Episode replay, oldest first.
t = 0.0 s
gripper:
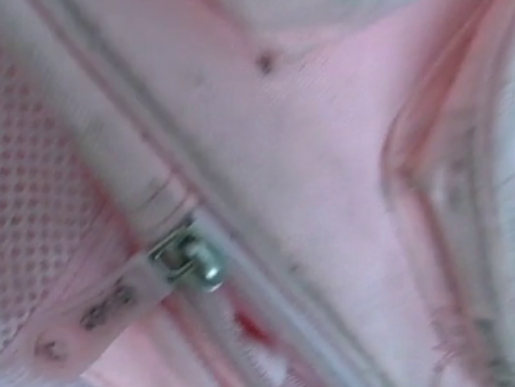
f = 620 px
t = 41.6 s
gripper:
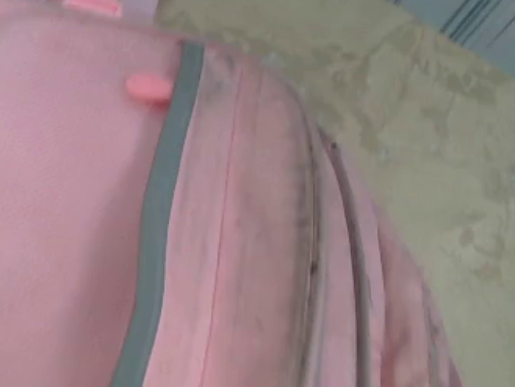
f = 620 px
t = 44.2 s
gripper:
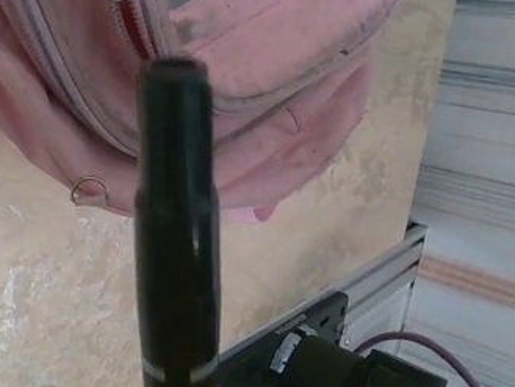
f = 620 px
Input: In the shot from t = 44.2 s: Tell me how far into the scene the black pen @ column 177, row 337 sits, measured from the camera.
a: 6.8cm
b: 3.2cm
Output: a
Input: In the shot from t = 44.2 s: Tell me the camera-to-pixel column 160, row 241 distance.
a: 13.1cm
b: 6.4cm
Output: b
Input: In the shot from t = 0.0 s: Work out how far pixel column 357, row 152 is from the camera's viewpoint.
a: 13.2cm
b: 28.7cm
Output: a
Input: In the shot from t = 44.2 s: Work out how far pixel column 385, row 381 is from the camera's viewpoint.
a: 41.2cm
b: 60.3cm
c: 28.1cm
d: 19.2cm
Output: a
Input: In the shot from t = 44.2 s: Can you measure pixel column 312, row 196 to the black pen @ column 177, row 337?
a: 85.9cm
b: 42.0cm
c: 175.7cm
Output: b
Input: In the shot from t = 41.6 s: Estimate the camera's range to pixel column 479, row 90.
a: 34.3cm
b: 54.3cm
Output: b
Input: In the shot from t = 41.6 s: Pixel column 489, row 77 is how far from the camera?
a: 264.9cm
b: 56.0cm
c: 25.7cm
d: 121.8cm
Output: b
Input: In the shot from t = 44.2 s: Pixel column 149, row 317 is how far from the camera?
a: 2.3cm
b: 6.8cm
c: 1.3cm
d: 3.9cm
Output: b
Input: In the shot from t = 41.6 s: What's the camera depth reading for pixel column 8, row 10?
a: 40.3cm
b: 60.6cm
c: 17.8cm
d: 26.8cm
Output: d
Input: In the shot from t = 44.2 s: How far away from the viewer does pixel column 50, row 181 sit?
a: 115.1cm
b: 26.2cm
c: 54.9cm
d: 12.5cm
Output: b
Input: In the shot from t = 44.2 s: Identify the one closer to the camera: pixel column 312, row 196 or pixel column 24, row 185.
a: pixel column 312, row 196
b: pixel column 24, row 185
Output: b
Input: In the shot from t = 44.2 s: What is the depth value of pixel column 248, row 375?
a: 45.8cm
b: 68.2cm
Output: a
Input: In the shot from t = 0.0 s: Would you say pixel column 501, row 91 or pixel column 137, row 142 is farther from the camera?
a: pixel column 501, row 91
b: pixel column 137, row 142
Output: a
